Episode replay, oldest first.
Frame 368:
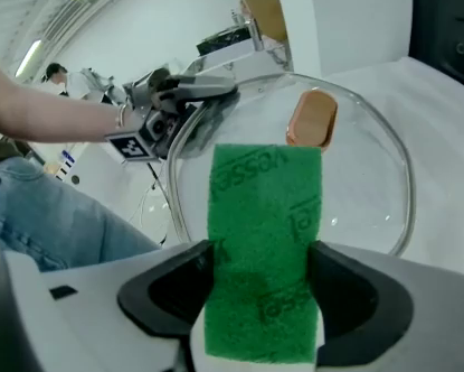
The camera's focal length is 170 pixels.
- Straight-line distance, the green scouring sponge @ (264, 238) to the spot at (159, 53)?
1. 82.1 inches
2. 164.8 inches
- 2
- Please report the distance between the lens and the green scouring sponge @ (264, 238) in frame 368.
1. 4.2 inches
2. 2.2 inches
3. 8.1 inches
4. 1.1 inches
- 1
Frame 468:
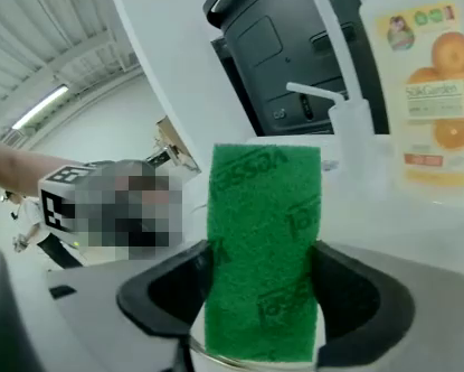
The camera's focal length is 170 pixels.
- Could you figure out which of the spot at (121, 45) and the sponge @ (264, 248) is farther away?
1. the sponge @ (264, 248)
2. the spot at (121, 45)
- 2
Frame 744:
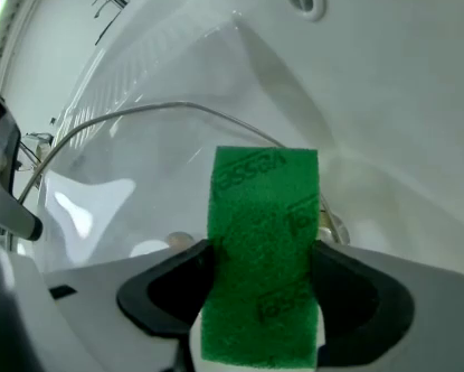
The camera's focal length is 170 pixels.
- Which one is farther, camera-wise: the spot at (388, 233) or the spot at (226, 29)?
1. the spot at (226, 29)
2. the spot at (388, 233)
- 1
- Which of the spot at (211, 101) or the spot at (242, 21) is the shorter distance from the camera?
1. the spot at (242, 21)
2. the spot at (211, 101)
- 1
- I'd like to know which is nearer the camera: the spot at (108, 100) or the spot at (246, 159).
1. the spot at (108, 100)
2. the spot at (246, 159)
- 2
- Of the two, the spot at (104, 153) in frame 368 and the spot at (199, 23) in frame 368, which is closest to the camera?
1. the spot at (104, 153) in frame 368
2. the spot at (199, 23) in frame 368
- 1
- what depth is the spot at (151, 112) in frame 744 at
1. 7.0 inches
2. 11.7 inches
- 1
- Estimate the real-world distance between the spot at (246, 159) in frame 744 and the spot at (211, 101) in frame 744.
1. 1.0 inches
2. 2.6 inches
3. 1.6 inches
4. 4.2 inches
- 4
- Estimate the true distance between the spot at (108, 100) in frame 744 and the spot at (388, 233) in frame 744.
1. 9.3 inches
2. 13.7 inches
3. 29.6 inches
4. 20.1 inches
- 2
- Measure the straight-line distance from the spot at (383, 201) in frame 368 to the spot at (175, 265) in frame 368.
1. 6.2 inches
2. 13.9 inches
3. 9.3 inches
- 3
